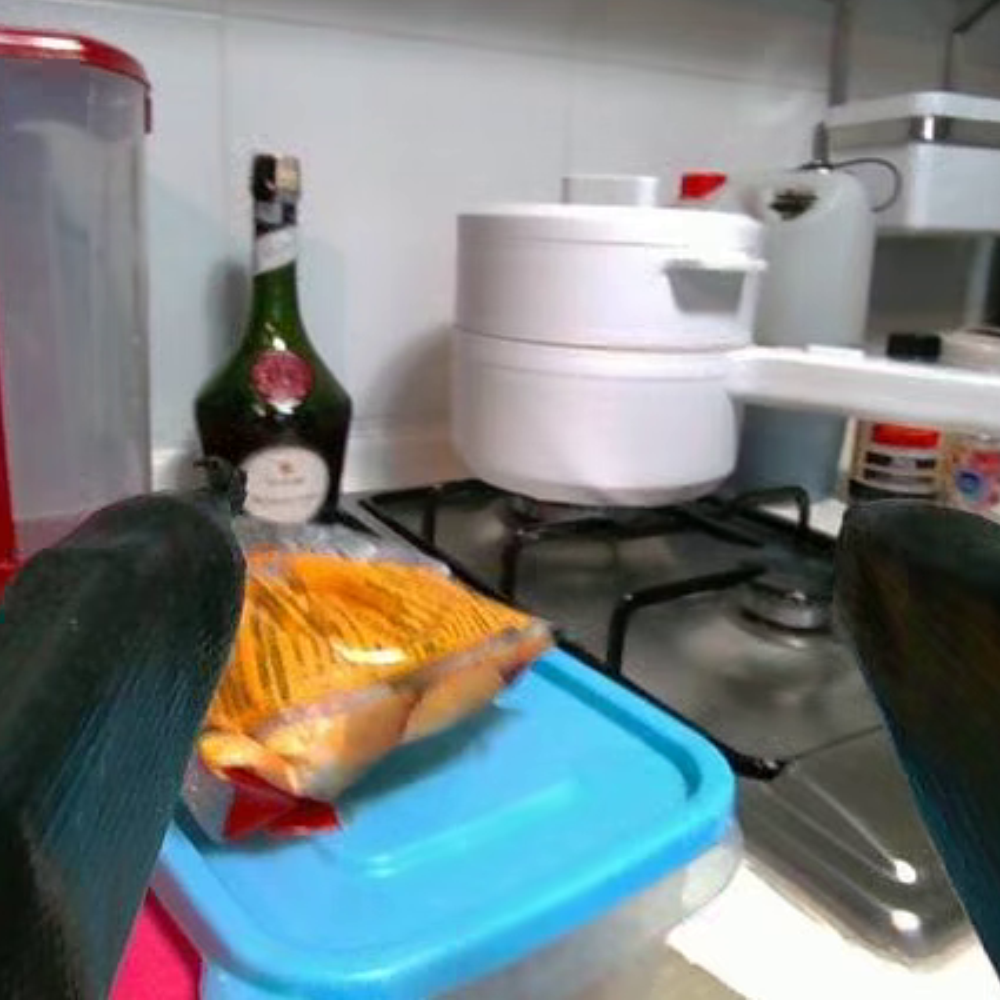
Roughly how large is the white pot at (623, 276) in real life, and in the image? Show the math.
Physical size ~ 17.5 cm
Opposite edges: (460, 270), (758, 282)
Size in the image = sqrt((758 - 460)**2 + (282 - 270)**2) = 298 px
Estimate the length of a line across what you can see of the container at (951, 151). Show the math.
Physical size ~ 11.9 cm
Opposite edges: (950, 235), (953, 93)
Size in the image = sqrt((953 - 950)**2 + (235 - 93)**2) = 142 px
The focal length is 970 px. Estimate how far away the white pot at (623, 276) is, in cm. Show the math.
Distance = focal length * physical size / size in the image = 970 * 17.5 / 298 = 57.0 cm
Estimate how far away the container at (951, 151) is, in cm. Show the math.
Distance = focal length * physical size / size in the image = 970 * 11.9 / 142 = 81.3 cm
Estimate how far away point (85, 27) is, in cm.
58.5
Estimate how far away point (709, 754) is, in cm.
24.5
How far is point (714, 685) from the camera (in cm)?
41.5
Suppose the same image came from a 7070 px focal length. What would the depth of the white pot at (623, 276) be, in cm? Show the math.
Distance = focal length * physical size / size in the image = 7070 * 17.5 / 298 = 415.2 cm
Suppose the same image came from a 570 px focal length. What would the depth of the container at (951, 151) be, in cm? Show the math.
Distance = focal length * physical size / size in the image = 570 * 11.9 / 142 = 47.8 cm
